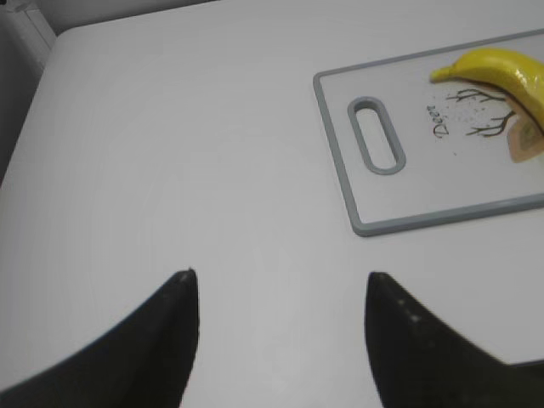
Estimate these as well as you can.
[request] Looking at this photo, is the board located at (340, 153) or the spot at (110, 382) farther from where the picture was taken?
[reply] board located at (340, 153)
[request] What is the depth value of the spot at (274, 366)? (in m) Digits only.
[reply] 0.319
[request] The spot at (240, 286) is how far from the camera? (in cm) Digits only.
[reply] 36.0
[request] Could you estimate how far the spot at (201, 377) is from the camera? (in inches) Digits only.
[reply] 12.6
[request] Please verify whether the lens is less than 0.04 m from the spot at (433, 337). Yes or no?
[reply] no
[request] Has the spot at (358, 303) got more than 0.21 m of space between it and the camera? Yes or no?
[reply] yes
